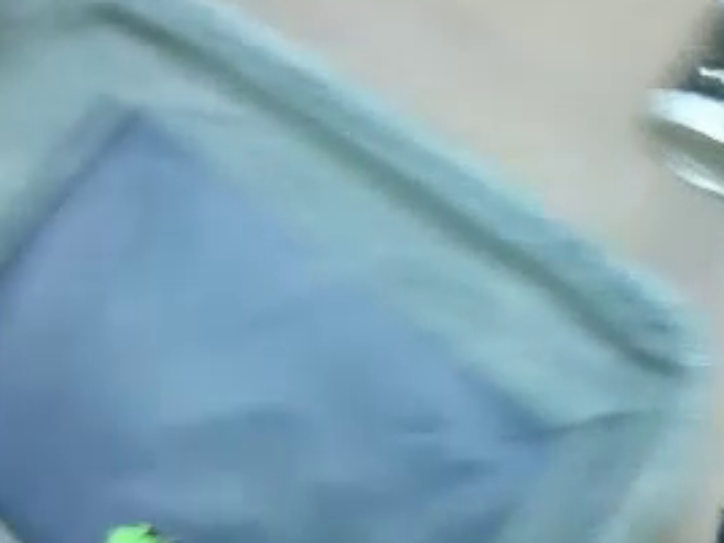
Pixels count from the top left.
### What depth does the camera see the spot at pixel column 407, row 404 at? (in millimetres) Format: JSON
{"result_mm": 341}

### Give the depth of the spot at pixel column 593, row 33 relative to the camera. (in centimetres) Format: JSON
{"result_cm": 35.9}

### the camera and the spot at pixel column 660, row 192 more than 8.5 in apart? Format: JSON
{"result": true}

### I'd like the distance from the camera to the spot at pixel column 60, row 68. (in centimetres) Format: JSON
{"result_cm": 36.9}

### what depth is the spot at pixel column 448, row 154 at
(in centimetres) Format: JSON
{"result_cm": 26.8}

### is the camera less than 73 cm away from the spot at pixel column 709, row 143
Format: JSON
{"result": true}

